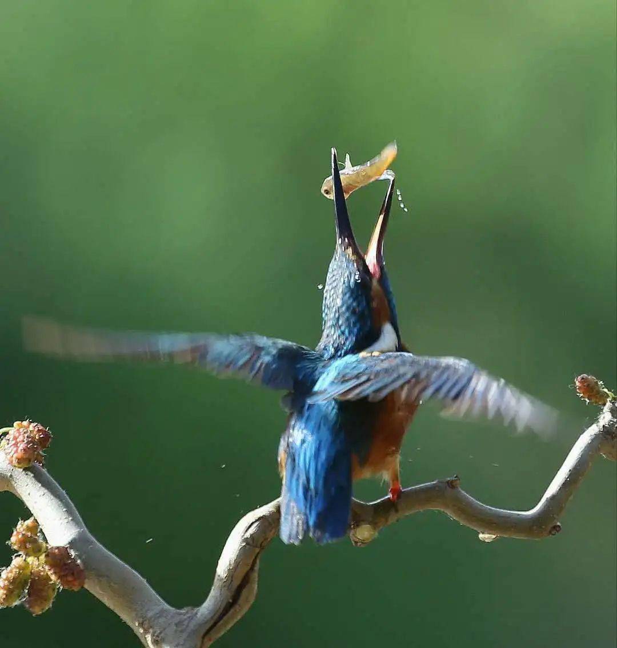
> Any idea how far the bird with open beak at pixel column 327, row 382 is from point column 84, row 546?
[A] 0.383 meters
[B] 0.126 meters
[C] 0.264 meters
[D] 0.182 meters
[B]
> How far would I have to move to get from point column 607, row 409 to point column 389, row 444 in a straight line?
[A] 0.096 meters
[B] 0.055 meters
[A]
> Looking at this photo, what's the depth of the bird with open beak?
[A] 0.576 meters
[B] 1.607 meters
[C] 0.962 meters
[A]
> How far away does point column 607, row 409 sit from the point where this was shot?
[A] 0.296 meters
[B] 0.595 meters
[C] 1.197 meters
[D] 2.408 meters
[B]
